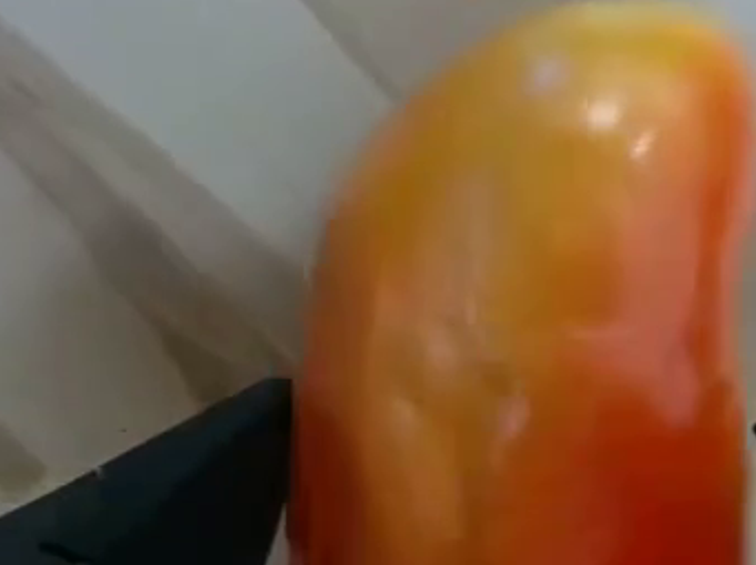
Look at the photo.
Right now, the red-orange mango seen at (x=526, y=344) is 2.4 centimetres from the gripper tips.
